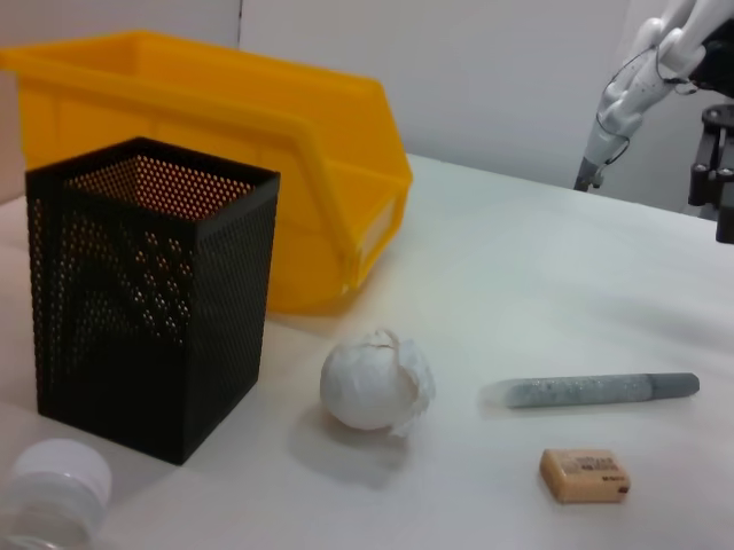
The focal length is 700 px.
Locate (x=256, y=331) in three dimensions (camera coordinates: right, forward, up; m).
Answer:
(-0.048, 0.325, -0.025)

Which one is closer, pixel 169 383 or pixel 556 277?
pixel 169 383

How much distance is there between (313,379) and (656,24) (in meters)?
2.01

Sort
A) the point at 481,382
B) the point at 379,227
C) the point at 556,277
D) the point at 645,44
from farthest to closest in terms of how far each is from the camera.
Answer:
the point at 645,44, the point at 556,277, the point at 379,227, the point at 481,382

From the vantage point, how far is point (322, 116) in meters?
0.47

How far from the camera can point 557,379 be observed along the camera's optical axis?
14.41 inches

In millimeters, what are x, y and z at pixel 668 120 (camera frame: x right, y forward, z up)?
(1074, 2452, 547)

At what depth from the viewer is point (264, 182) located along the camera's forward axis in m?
0.29

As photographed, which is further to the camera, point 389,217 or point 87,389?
point 389,217

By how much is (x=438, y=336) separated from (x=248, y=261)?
6.35 inches

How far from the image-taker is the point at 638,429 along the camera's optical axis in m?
0.36

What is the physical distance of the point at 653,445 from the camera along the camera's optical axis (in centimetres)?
35.1

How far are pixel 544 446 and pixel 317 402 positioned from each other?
0.363 feet

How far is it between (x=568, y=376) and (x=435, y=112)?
0.46 m

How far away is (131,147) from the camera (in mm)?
310

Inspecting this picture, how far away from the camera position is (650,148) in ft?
8.20

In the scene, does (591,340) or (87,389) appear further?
(591,340)

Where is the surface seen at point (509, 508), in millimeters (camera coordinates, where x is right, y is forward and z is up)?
(63, 295, -97)

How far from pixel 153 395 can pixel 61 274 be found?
0.192 ft

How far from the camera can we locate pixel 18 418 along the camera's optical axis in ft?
0.98

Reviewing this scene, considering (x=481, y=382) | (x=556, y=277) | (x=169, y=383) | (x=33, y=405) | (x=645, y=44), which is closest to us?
(x=169, y=383)

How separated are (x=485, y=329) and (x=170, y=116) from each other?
22.2 cm

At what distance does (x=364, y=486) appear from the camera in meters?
0.29
